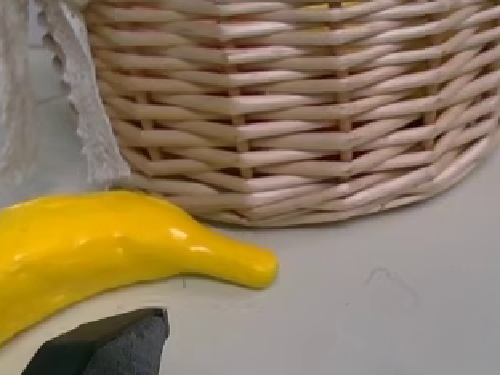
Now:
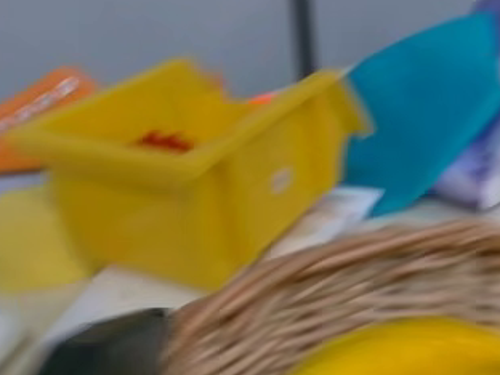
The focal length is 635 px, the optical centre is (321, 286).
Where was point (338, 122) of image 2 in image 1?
out of view
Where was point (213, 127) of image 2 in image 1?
out of view
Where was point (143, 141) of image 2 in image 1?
out of view
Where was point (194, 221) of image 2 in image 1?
out of view
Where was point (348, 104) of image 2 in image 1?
out of view
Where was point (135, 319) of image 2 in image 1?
on the gripper
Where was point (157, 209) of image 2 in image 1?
out of view
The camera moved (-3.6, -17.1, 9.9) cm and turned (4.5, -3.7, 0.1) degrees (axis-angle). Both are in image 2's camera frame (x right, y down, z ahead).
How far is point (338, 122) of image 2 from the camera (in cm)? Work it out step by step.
In image 1: out of view, so can't triangulate
Depth ≈ 38.3 cm
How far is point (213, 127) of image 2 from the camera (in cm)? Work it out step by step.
In image 1: out of view, so can't triangulate
Depth ≈ 41.9 cm
